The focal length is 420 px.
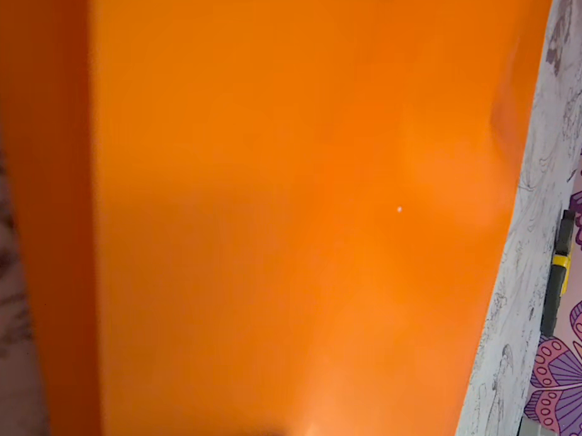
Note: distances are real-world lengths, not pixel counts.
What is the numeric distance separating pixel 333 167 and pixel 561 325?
27.65 inches

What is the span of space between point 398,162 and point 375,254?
0.070 ft

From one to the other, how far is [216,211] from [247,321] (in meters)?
0.021

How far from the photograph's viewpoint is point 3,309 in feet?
0.148

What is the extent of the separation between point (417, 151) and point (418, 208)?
1.7 centimetres

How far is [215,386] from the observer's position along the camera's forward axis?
69mm

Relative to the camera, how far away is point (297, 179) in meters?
0.074

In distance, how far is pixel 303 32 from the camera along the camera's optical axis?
0.066 meters

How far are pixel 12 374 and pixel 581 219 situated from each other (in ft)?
2.434

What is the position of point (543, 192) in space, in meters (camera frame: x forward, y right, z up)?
(0.370, 0.219, 0.020)

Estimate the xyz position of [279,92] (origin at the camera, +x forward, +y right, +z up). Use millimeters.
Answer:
(65, -2, 17)

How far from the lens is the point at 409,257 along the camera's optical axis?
12.3cm

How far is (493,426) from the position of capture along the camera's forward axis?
0.378 metres

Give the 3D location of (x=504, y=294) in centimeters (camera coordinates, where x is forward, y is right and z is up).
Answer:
(29.8, 15.1, -5.1)

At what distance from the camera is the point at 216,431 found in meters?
0.071

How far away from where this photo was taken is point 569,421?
0.616 meters

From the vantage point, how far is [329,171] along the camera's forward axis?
80 millimetres

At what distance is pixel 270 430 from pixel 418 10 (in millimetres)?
89
